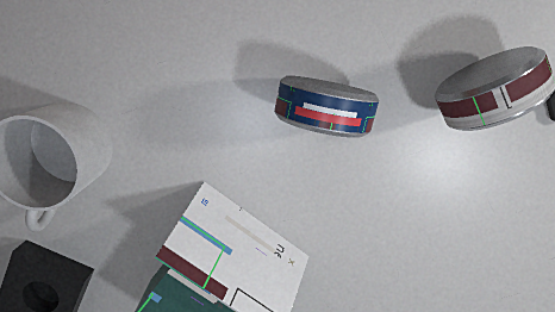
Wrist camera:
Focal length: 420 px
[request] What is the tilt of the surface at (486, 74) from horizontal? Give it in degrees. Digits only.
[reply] 90
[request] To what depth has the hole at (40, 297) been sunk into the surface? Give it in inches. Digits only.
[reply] 0.8
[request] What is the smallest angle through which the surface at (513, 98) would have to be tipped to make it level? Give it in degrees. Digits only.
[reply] 6
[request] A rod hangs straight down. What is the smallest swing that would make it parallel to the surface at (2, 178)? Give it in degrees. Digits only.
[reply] 0
